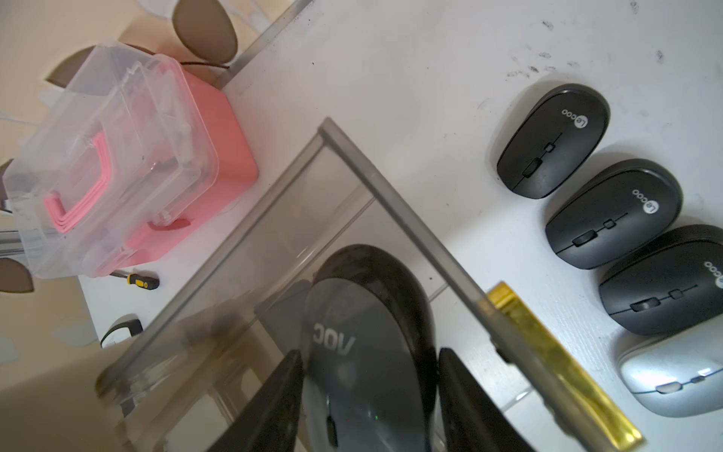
The estimated depth of the spot at x=410, y=127 from the camera is 275 mm.
The estimated depth of the spot at x=624, y=238 from the camera is 201 mm.
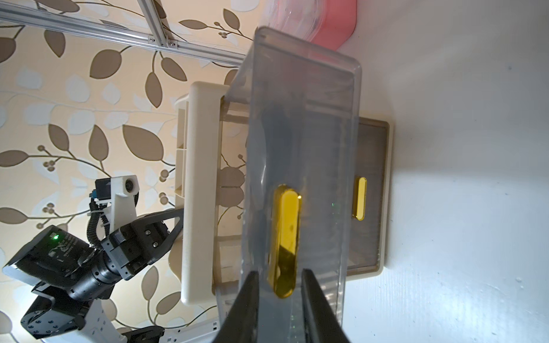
The estimated depth of the spot at x=461, y=214 from the camera is 187 mm.
The estimated depth of the spot at x=465, y=332 from the camera is 184 mm.
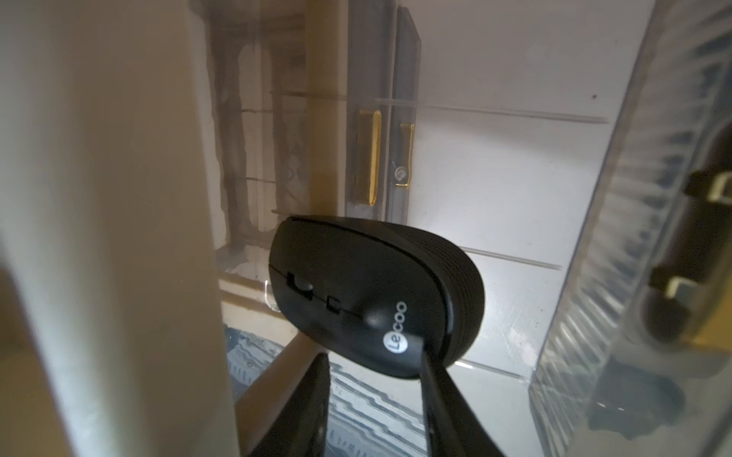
The estimated depth of the spot at x=66, y=363 from the camera is 49 mm.
The estimated depth of the spot at x=419, y=140 from the camera is 257 mm.
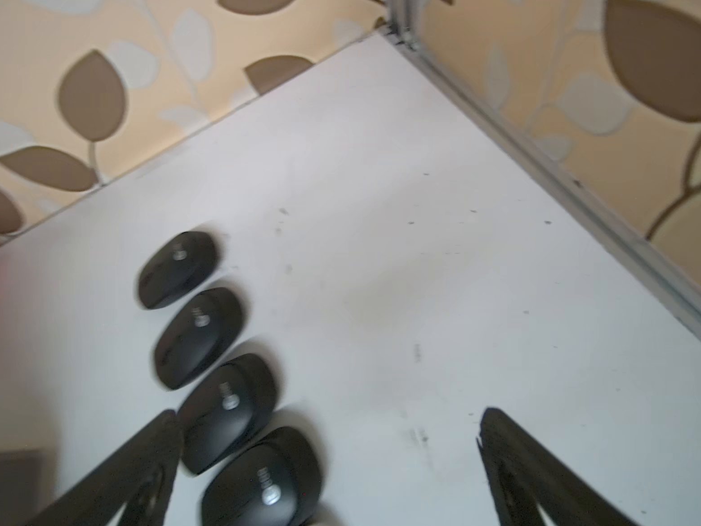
The estimated depth of the spot at x=620, y=148 from the camera is 267 mm.
The estimated depth of the spot at x=2, y=343 from the camera is 328 mm.
